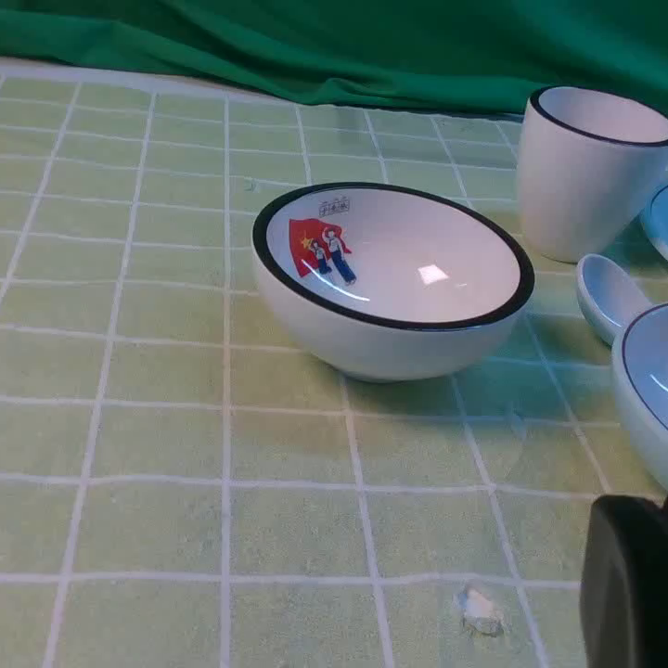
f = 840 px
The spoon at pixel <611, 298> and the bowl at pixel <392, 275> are 0.11 metres apart.
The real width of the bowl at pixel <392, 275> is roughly 0.11 metres.
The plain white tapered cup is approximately 0.07 metres in width.
